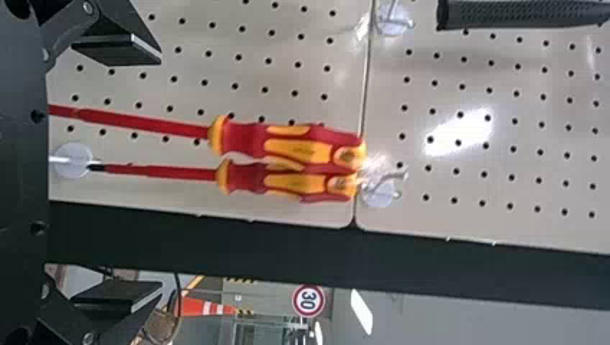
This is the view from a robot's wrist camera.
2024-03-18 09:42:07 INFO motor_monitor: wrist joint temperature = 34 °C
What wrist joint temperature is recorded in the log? The recorded wrist joint temperature is 34 °C.
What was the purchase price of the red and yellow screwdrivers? The purchase price of the screwdrivers cannot be determined from the photo.
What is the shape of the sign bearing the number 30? Circular
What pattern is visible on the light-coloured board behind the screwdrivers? Regularly spaced small holes
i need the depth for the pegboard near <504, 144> About 32 centimetres.
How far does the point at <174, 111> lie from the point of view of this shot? About 30 centimetres.
